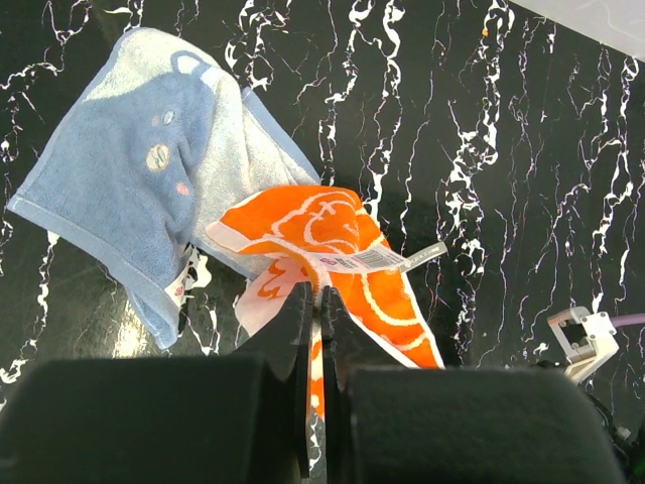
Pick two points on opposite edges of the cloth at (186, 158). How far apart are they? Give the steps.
True span ≈ 21.2 cm
Edges: (97, 257), (249, 91)
Span in pixels = sqrt((249 - 97)^2 + (257 - 91)^2) = 225 px
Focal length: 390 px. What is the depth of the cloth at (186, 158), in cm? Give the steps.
Depth = focal length * true span / span in pixels = 390 * 21.2 / 225 = 36.7 cm
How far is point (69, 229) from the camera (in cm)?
33.9
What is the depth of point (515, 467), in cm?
3.0
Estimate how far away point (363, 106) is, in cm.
42.7
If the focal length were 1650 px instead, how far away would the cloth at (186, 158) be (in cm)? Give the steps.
Depth = focal length * true span / span in pixels = 1650 * 21.2 / 225 = 155.5 cm
